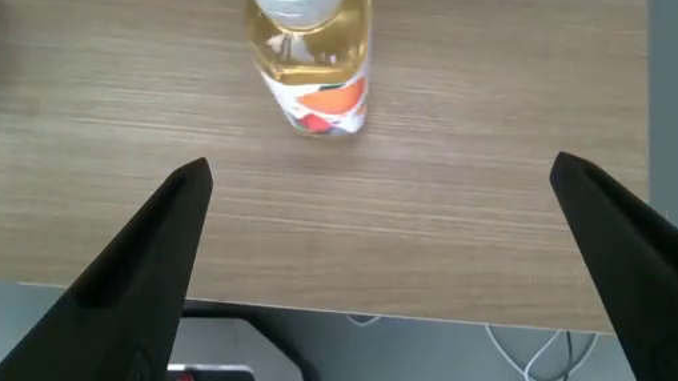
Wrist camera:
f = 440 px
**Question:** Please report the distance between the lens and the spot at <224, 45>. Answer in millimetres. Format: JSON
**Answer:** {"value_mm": 360}

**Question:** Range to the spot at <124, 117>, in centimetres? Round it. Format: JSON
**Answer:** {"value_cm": 35}

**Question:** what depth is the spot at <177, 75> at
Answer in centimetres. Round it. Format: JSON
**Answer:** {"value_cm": 36}

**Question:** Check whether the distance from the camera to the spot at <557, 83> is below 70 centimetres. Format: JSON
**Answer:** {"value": true}

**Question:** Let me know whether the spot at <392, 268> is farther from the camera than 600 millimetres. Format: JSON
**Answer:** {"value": false}

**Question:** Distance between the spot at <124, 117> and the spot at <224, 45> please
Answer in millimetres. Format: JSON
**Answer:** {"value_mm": 100}

